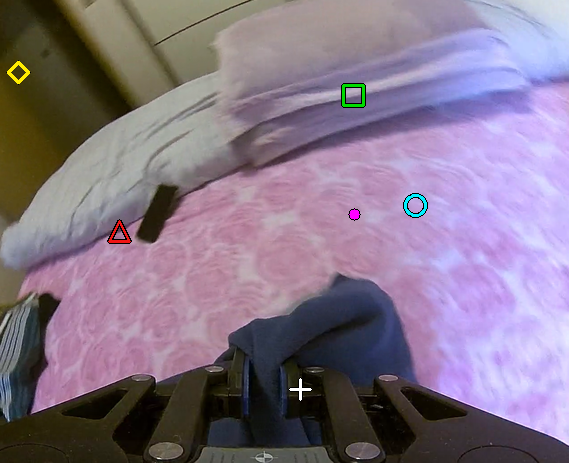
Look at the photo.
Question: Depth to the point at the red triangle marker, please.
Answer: I'd estimate 0.926 meters.

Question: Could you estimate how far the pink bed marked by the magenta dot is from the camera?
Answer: Depth: 0.660 meters.

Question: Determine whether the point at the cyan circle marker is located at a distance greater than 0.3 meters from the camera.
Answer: Yes.

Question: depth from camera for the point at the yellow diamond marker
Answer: Maybe 1.595 meters.

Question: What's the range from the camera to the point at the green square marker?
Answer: It's 0.636 meters away.

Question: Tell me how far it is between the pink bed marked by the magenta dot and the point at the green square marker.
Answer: approx 0.244 meters

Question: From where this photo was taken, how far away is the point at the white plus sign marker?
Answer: Depth: 0.088 meters.

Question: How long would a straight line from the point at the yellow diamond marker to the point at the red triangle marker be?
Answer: I'd say 1.886 meters.

